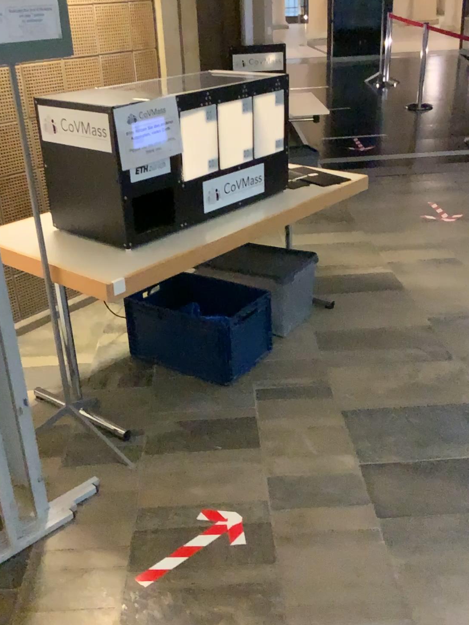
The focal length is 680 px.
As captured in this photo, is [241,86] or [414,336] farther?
[414,336]

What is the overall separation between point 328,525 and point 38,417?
1.27 m

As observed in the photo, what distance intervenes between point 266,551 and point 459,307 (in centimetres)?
201

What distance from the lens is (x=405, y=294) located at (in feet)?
12.5

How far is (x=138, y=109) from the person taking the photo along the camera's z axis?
2412 millimetres

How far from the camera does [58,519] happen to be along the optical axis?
2242 mm

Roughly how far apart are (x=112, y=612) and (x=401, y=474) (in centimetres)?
107

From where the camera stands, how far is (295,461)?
250 cm

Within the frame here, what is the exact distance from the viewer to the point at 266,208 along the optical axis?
9.60ft

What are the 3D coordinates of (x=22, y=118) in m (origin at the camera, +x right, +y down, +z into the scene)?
(-0.99, -0.91, 3.15)

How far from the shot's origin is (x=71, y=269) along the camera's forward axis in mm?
2411

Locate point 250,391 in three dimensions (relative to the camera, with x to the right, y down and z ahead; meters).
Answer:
(0.07, 0.34, 2.96)

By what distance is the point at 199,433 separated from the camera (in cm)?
269

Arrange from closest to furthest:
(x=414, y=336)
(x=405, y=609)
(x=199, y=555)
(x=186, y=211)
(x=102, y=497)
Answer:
1. (x=405, y=609)
2. (x=199, y=555)
3. (x=102, y=497)
4. (x=186, y=211)
5. (x=414, y=336)

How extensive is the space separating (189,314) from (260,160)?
0.75 meters

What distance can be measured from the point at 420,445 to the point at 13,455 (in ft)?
4.75

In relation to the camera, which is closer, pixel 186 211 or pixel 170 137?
pixel 170 137

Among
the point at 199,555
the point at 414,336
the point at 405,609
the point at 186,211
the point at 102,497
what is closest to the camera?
the point at 405,609

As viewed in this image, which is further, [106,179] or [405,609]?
[106,179]

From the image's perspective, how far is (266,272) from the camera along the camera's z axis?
3.36 meters

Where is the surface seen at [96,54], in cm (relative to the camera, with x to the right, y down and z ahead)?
(-73, -137, 357)

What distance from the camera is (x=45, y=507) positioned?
7.44ft

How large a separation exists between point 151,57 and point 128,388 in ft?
6.66
